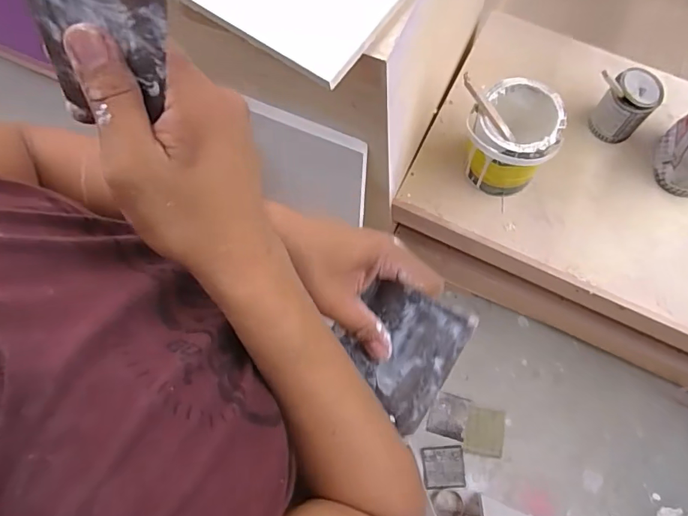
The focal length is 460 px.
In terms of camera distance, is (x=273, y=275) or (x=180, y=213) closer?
(x=180, y=213)

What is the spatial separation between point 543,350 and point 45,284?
1376 millimetres

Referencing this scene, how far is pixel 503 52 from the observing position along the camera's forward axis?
1.13 m

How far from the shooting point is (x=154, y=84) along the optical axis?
8.74 inches

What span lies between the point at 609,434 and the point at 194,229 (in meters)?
1.48

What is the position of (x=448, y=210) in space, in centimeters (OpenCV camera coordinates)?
(24.3, -10.9, 104.7)

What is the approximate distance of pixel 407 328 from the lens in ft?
1.12

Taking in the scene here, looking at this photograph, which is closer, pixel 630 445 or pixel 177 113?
pixel 177 113

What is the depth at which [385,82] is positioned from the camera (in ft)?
2.04

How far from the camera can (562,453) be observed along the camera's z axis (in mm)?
1329

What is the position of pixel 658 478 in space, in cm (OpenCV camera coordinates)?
(91.1, 63.8, 126.2)

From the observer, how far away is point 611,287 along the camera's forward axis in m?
0.93

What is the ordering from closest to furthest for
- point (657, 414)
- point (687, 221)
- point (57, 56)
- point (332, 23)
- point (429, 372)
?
point (57, 56)
point (429, 372)
point (332, 23)
point (687, 221)
point (657, 414)

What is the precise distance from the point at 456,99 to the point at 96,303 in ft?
3.42

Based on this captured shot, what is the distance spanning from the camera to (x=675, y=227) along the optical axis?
0.97 meters

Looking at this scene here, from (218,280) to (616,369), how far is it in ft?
4.62

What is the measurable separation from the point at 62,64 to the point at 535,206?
37.36 inches

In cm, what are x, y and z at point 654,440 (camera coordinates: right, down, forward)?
(90.8, 53.5, 127.7)

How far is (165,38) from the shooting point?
20.0cm

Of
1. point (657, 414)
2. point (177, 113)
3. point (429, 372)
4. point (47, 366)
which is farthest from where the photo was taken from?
point (657, 414)

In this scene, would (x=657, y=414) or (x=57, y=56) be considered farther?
(x=657, y=414)

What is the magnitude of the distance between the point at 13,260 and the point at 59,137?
20.8 cm

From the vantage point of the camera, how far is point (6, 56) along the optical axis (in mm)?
1834
